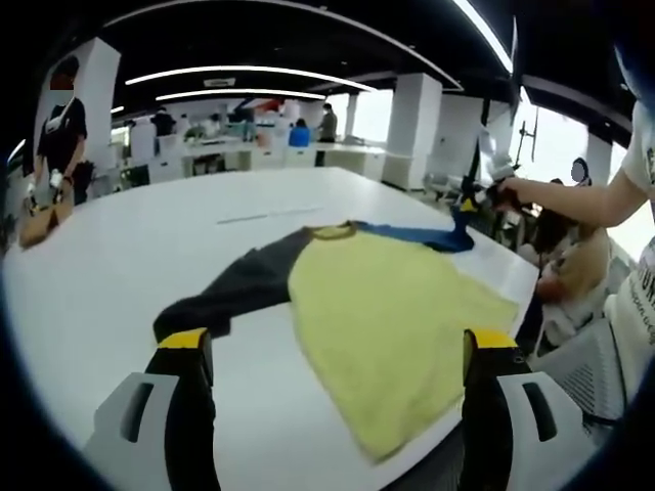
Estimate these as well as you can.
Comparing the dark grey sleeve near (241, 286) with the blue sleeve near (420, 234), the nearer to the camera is the dark grey sleeve.
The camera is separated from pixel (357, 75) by 14.7 feet.
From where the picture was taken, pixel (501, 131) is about 10.4 feet away.
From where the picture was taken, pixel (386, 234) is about 1.7 feet away.
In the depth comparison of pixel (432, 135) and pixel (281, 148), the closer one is pixel (281, 148).
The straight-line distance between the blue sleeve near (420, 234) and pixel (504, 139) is 15.5 feet.
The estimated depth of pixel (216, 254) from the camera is 1.2 feet.
